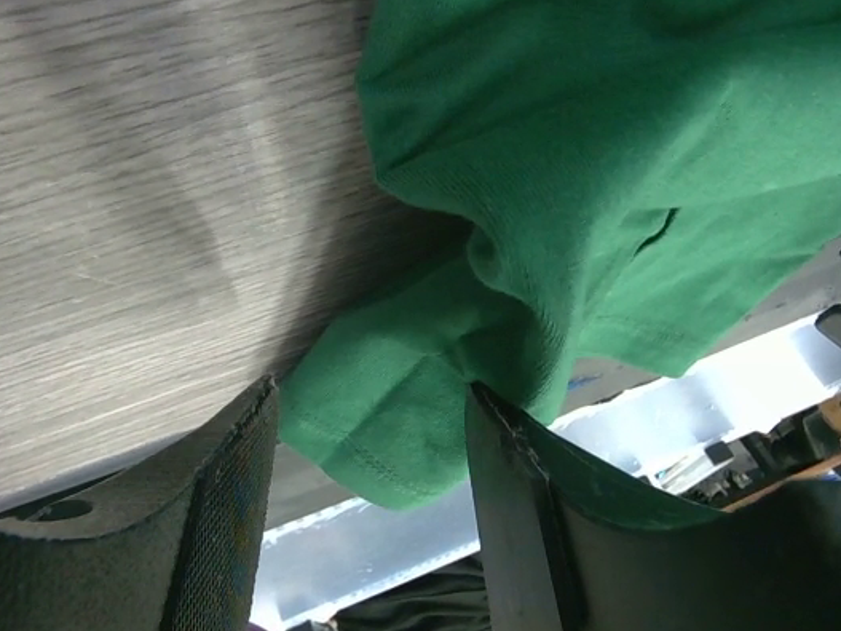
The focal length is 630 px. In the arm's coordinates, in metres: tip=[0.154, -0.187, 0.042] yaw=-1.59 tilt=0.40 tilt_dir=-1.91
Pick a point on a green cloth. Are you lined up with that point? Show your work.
Green cloth: pixel (651, 103)
Spot straight below the gripper: (343, 311)
Offset right in the picture ≈ 0.043 m
Offset up in the picture ≈ 0.074 m
Picture right, in the arm's axes = (cos(yaw), sin(yaw)) = (cos(-1.59), sin(-1.59)) = (-0.019, -1.000)
Picture up, in the arm's axes = (-sin(yaw), cos(yaw)) = (1.000, -0.019)
Move = offset right × picture right + offset up × picture up = 0.043 × (-0.019, -1.000) + 0.074 × (1.000, -0.019) = (0.073, -0.044) m
New position = tip + move = (0.154, -0.187) + (0.073, -0.044) = (0.227, -0.231) m
Length of the move = √(0.073² + (-0.044)²) = 0.085 m
Lined up (within 0.02 m)? 0.085 ≥ 0.02, so no
